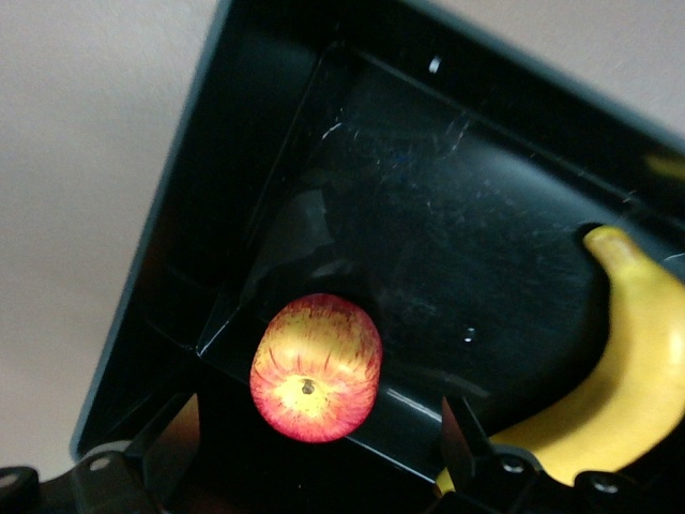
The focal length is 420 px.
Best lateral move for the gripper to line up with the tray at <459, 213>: right.
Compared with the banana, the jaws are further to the left in the image.
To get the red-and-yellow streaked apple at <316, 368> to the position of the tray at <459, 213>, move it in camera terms 8 centimetres to the right, 8 centimetres up and 3 centimetres forward.
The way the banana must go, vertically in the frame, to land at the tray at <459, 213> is up.
